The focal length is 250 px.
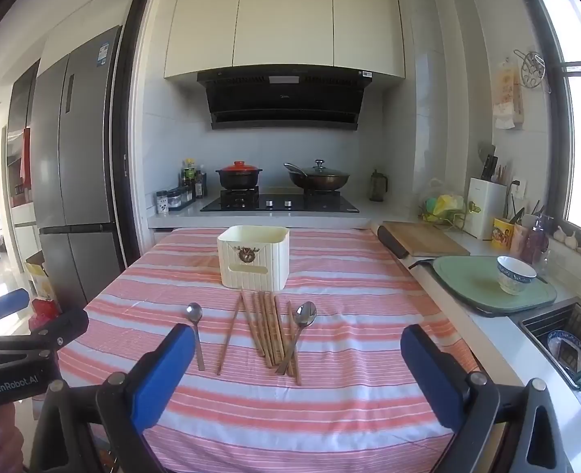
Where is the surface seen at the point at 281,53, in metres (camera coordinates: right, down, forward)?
(-0.052, -0.896, 0.985)

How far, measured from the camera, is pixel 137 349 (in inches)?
14.33

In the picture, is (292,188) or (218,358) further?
(292,188)

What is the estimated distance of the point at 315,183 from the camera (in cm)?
118.6

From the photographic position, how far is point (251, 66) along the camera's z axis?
3.323ft

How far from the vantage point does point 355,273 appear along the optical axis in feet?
2.216

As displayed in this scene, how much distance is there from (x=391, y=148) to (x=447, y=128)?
0.383 metres

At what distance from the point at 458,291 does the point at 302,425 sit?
0.405 m

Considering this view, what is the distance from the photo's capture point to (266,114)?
1330mm

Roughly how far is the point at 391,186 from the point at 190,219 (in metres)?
1.079

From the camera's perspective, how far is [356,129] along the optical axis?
138.2cm

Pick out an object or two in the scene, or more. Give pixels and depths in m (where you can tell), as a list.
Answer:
- cream utensil holder [253, 261]: 0.562 m
- pink striped tablecloth [342, 417]: 0.264 m
- sink [573, 344]
- green mat [492, 285]: 0.444 m
- wooden board [423, 240]: 0.723 m
- blue-and-white bowl [515, 275]

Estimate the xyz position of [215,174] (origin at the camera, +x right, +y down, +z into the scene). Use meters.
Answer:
(-0.488, -0.405, 1.543)

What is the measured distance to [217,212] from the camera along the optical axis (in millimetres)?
1089

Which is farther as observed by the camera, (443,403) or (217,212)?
(217,212)

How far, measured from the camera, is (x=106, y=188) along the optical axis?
927mm

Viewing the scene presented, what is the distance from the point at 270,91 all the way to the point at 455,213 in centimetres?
111.9
